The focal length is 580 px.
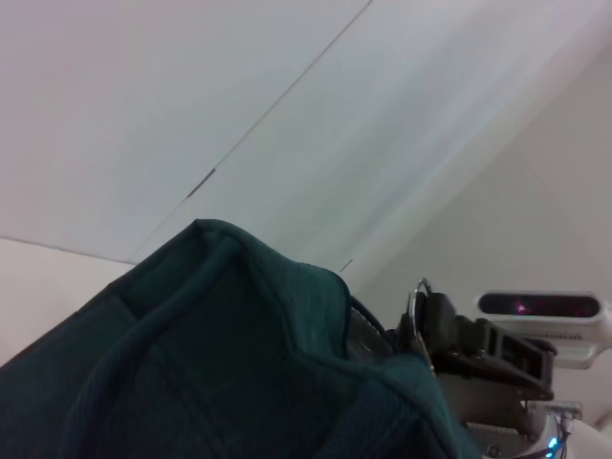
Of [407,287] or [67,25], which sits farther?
[407,287]

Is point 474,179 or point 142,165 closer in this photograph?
point 142,165

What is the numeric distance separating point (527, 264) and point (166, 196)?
1132 mm

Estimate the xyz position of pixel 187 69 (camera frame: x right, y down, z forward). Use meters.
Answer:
(-0.090, -0.131, 0.471)

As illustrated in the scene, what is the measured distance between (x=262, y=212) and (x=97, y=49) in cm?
39.1

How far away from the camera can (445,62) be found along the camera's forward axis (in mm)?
811

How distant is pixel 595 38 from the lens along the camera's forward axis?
1271 mm

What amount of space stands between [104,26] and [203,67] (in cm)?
10.6

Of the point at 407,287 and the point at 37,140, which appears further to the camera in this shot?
the point at 407,287

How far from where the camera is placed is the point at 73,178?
47.6cm

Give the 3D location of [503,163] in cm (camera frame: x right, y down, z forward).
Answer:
(51.7, -17.5, 149.0)

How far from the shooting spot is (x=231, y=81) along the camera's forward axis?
52.0 centimetres

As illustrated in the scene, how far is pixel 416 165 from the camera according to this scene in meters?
1.076

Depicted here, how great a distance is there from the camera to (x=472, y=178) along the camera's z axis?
4.921ft

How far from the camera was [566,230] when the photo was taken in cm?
145.7

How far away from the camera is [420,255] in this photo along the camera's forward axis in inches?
59.30

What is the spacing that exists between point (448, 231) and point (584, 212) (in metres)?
0.326
